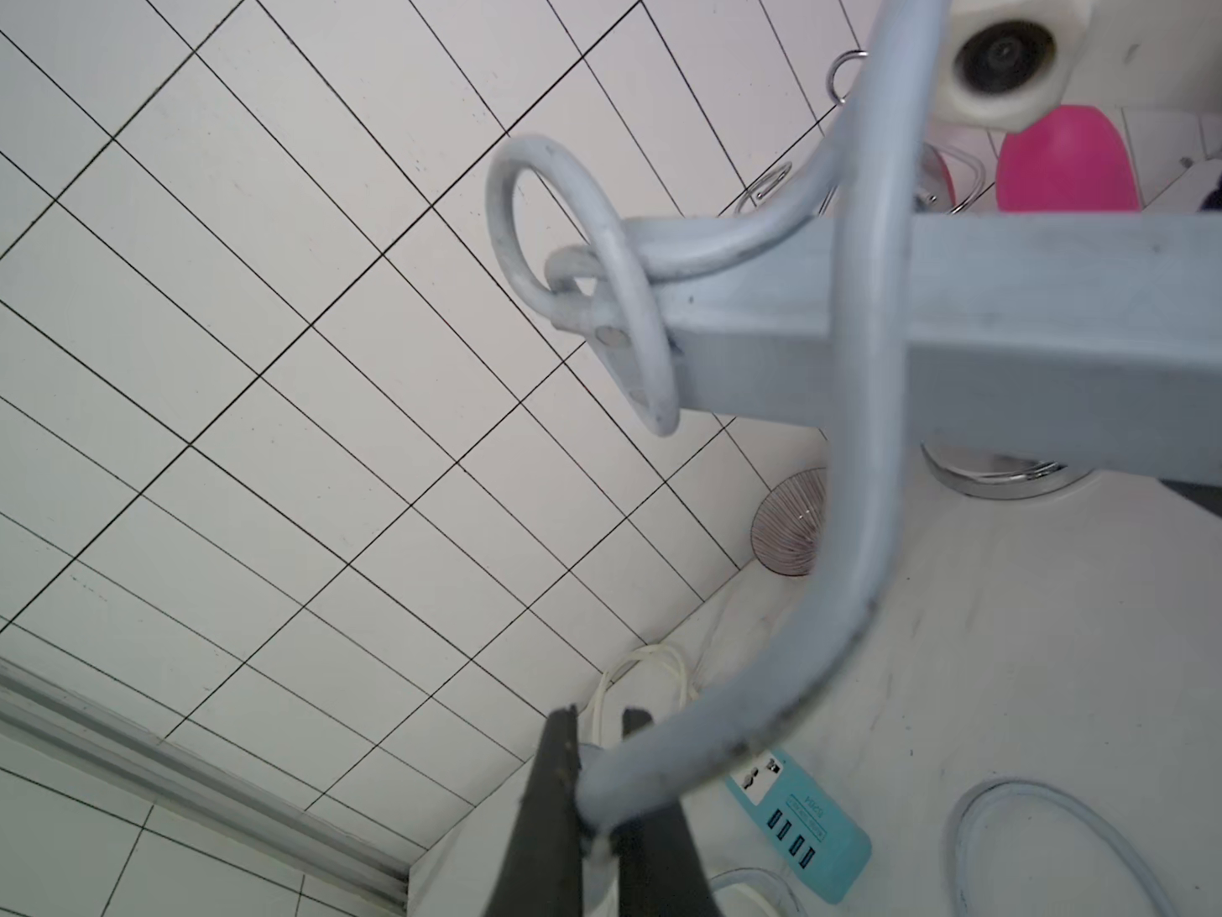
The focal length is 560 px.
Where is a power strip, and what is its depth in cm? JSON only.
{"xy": [812, 835], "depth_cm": 36.8}
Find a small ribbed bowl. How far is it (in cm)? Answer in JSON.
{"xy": [785, 526], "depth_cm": 55.1}
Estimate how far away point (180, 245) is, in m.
0.403
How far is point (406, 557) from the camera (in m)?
0.528
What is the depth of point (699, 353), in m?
0.126
